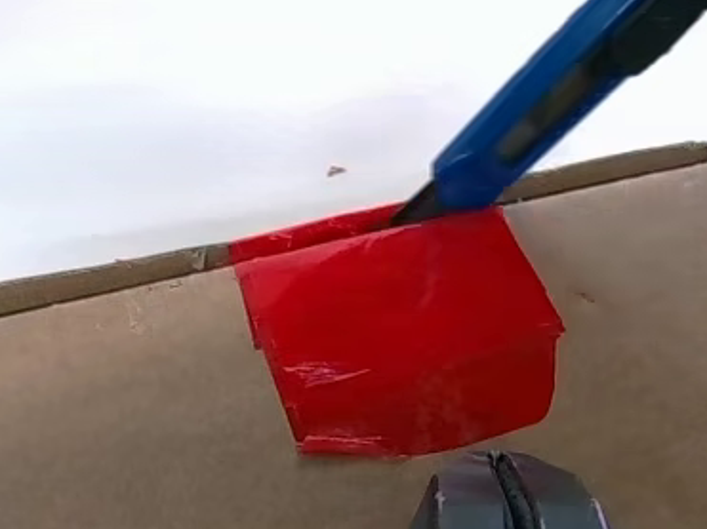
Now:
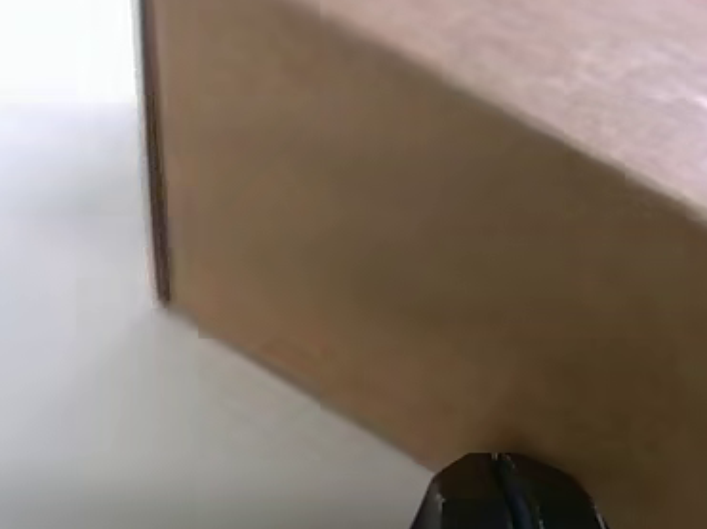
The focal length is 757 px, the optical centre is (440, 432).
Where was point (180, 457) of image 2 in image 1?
out of view
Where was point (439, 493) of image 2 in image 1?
on the gripper
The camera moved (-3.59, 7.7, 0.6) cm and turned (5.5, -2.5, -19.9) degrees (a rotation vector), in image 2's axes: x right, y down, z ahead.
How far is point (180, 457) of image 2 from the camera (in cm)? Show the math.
Same point in image 1: out of view, so can't triangulate
Depth by eye ≈ 10.8 cm
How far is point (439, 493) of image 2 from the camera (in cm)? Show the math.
Same point in image 1: it moves with the camera, so can't triangulate
Depth by eye ≈ 7.5 cm
